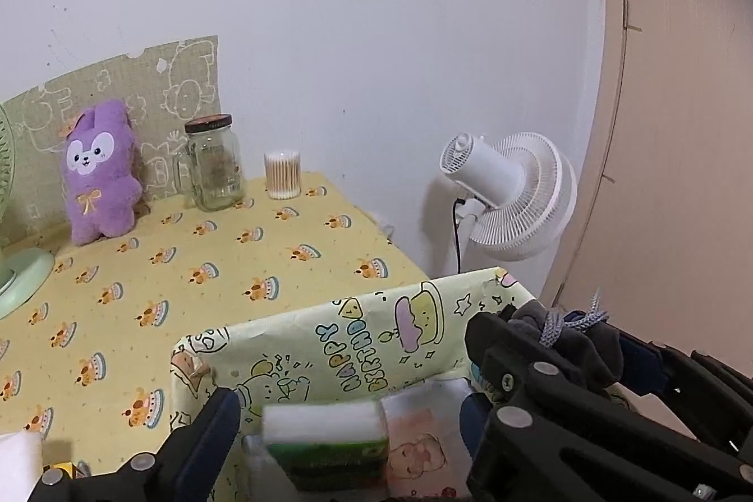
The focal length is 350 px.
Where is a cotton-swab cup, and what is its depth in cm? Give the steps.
Position in the image: (283, 173)
Edges: (265, 176), (301, 174)
Apparent span = √((301 - 265)² + (176 - 174)²) = 36 px
Actual span ≈ 5.5 cm
Depth = focal length · actual span / apparent span = 350 · 5.5 / 36 = 53.5 cm
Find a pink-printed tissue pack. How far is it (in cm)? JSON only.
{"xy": [423, 448], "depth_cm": 18.9}
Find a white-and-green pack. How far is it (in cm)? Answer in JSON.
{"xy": [327, 442], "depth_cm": 13.3}
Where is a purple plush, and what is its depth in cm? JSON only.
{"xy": [103, 173], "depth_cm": 38.4}
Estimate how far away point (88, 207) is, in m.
0.389
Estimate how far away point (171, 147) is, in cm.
49.3
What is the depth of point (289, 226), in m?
0.442
